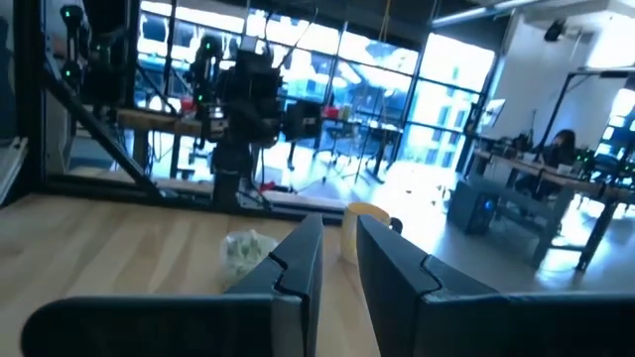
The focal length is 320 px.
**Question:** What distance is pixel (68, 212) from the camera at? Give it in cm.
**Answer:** 57.5 cm

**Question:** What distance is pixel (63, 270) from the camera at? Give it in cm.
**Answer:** 43.1 cm

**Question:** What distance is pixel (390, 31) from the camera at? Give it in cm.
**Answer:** 453.3 cm

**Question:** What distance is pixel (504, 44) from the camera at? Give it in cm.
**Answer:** 444.9 cm

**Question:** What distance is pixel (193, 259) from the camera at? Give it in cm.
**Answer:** 52.2 cm

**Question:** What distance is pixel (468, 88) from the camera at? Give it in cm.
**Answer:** 465.6 cm

